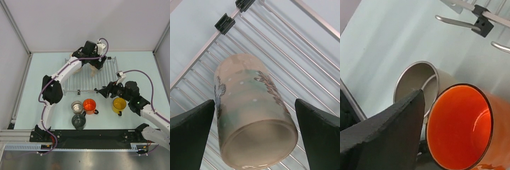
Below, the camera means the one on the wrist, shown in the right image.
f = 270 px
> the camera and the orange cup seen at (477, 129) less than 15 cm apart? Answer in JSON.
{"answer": false}
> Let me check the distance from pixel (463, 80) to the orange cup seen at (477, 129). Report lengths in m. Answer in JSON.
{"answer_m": 0.084}
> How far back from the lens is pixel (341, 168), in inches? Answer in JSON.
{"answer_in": 2.7}
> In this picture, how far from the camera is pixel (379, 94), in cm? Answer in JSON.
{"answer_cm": 54.5}
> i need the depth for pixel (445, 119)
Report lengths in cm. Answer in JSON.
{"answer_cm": 31.7}
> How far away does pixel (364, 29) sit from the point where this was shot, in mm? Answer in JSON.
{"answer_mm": 657}
